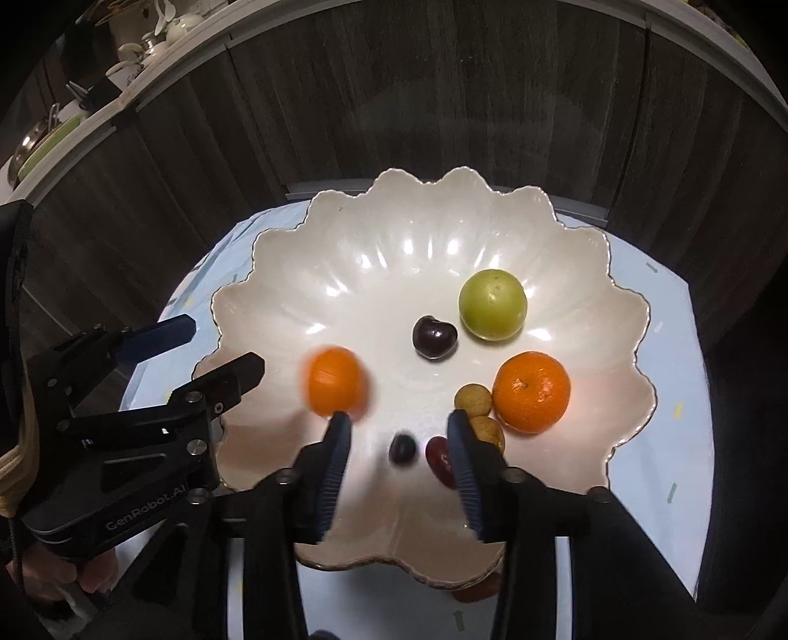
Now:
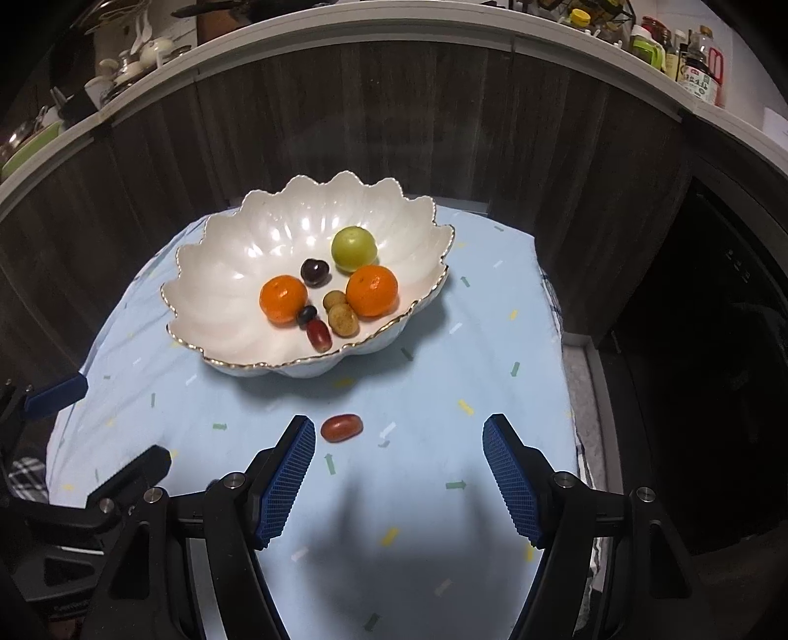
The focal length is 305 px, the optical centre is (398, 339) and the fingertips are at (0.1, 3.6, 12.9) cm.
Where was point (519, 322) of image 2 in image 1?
[682, 425]
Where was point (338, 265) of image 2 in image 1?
[470, 328]
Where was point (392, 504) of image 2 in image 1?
out of view
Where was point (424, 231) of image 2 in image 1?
[594, 287]
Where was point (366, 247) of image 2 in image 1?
[516, 308]
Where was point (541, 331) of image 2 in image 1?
[700, 438]
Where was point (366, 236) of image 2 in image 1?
[516, 289]
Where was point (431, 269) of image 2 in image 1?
[615, 361]
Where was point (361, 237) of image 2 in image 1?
[510, 293]
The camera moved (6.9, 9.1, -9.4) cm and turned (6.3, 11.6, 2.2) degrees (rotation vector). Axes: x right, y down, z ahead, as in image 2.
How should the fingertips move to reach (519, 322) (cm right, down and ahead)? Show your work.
In image 1: (682, 425)
Lens distortion: too large to triangulate
Depth by eye ≈ 27.4 cm
Right of the camera ≈ 11.5 cm
Down from the camera ≈ -1.6 cm
Offset = (right, down, depth) - fingertips = (11.5, -1.6, 27.4) - (0.1, 3.6, 12.9) = (11.4, -5.2, 14.5) cm
If I closed now, would that point be between the fingertips? no
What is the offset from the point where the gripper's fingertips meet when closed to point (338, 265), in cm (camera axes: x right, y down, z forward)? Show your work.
In image 1: (470, 328)
Lens distortion: small
With the camera's turn undone = (470, 328) rotated by (-6.3, -11.6, -2.2) degrees = (407, 360)
Shift in y = 360 - 265 = 95 px
Pixels from centre = 360 - 339 = 21 px
Depth = (focal length * move down - pixels from centre * move ahead) / shift = (305 * 9.1 - 21 * (-9.4)) / 95 = (2775.5 - (-197.4)) / 95 = 2972.9 / 95 = 31.3 cm
Right of the camera ≈ -6.4 cm
Down from the camera ≈ -7.8 cm
Offset = (right, down, depth) - fingertips = (-6.4, -7.8, 31.3) - (0.1, 3.6, 12.9) = (-6.5, -11.4, 18.4) cm
If I closed now, would that point be between the fingertips? no
